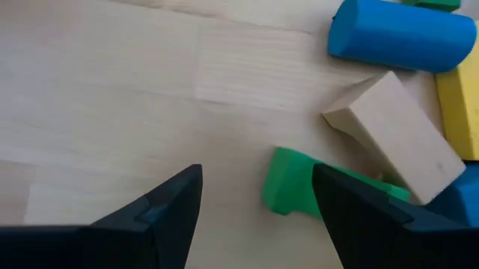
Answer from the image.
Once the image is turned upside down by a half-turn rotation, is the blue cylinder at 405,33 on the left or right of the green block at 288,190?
left
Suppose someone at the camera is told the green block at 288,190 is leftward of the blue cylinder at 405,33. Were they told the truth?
yes
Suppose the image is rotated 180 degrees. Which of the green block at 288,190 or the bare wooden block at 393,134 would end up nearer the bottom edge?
the bare wooden block
